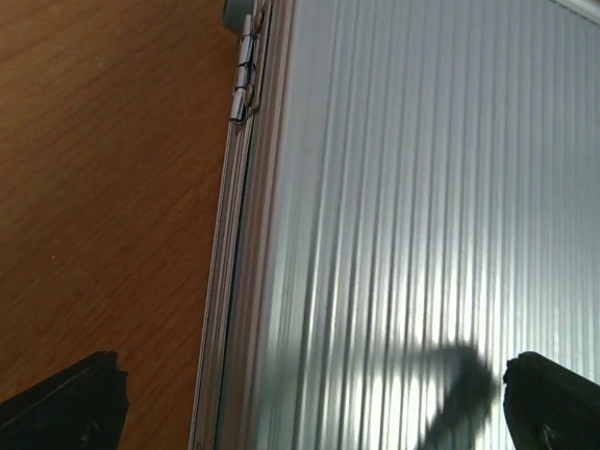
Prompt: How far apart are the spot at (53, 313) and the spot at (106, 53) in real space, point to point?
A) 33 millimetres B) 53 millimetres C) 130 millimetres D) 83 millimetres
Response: D

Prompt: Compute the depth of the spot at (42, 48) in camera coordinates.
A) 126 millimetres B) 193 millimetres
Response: A

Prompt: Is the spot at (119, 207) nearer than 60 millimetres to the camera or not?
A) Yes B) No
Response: B

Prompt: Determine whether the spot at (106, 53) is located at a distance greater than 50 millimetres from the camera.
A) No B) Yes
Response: B

